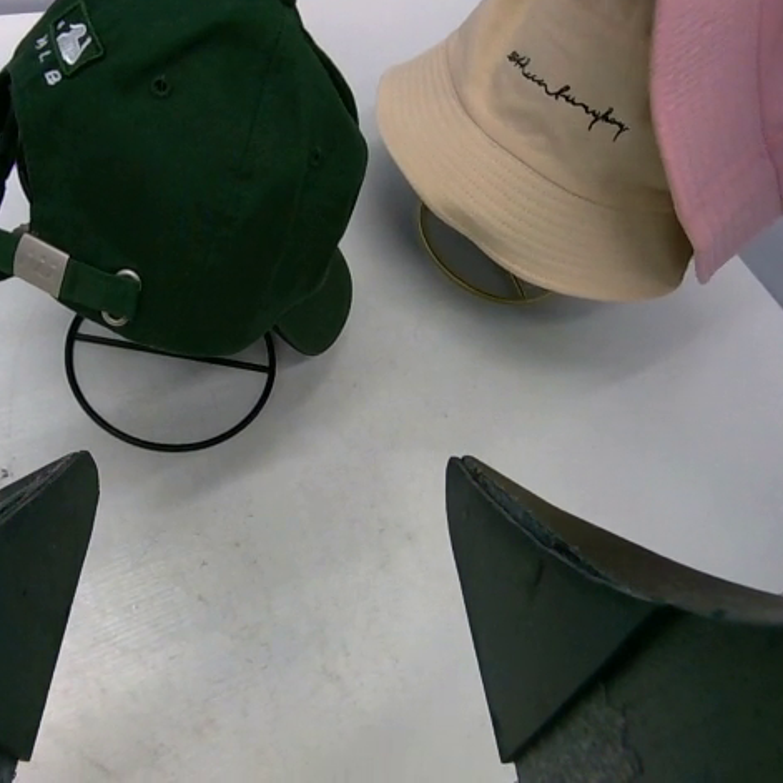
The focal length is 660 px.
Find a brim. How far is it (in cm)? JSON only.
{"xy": [559, 241], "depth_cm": 41.5}
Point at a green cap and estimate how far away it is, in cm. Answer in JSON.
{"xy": [175, 125], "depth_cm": 23.3}
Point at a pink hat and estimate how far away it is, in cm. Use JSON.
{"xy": [740, 64], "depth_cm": 33.1}
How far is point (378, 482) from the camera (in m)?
0.447
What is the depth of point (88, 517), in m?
0.146
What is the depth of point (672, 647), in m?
0.061
